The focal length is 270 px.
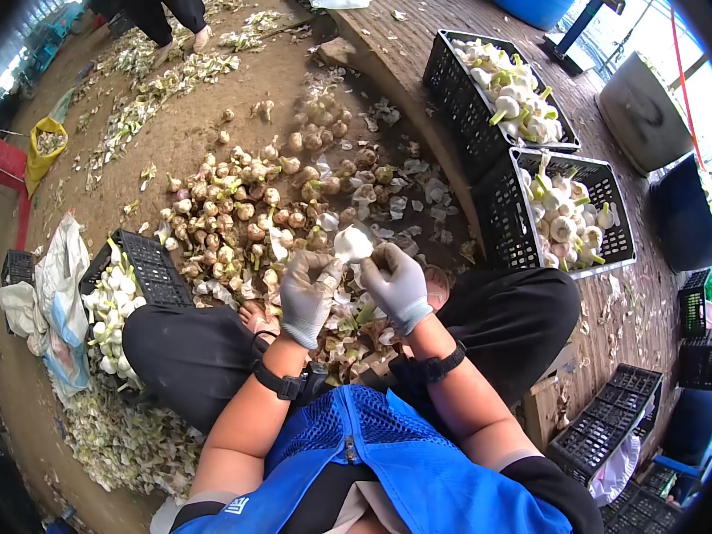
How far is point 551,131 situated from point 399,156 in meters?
0.486

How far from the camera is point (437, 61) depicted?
63.6 cm

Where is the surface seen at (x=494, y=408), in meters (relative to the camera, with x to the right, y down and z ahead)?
(0.192, 0.193, 0.305)

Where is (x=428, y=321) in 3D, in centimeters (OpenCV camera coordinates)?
(10.1, 7.6, 36.9)

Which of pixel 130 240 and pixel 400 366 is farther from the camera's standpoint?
pixel 130 240

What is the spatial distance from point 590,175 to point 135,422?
1.570m

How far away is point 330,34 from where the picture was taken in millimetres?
913

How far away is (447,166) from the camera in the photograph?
735 mm

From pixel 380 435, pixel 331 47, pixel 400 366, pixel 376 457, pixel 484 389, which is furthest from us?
pixel 331 47

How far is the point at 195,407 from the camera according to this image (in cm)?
30.6

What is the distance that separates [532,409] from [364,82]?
1266 millimetres

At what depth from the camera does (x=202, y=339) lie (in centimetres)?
35.6

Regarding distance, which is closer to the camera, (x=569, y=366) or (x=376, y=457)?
(x=376, y=457)

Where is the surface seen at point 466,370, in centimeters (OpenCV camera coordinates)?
(15.4, 14.3, 33.8)

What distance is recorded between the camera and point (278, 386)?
32.5cm

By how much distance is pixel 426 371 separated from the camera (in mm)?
350

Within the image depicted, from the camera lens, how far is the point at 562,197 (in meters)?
0.496

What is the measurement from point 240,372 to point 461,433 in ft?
1.133

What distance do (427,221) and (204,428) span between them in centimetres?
74.9

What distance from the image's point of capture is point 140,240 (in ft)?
2.028

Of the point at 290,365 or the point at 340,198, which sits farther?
the point at 340,198

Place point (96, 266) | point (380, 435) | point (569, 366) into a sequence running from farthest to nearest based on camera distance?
point (569, 366), point (96, 266), point (380, 435)

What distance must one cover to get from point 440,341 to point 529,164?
49.2 cm
